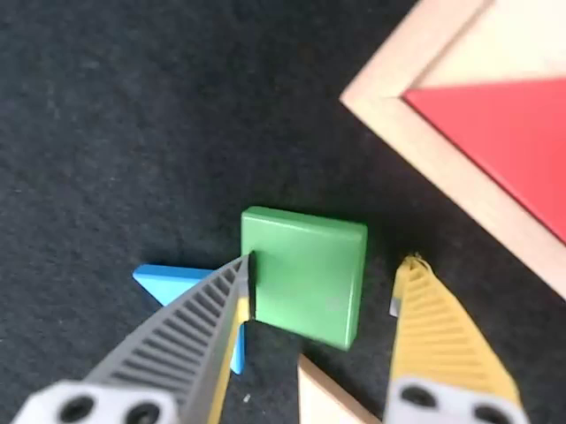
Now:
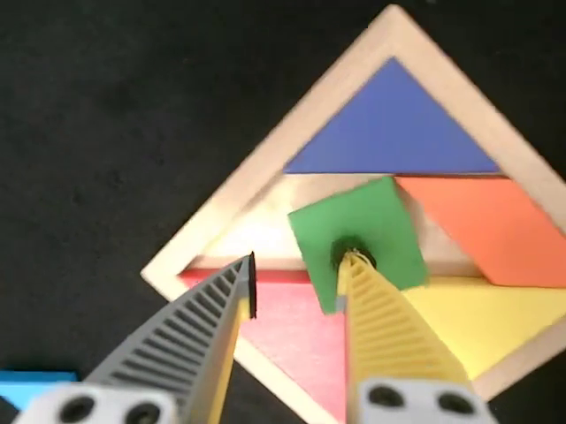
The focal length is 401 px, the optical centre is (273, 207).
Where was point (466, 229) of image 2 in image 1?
out of view
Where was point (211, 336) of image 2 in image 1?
on the gripper
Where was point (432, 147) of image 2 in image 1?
out of view
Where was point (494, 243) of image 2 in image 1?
out of view
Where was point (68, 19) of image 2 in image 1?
out of view
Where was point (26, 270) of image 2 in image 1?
[170, 123]
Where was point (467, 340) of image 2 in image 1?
out of view
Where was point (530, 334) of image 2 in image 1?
out of view
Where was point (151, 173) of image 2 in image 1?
out of view
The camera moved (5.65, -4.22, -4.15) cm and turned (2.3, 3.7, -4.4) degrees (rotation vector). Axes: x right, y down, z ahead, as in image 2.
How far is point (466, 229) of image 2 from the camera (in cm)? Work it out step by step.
In image 1: out of view, so can't triangulate
Depth ≈ 12.3 cm
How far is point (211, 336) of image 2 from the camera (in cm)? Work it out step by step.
In image 1: it moves with the camera, so can't triangulate
Depth ≈ 9.2 cm
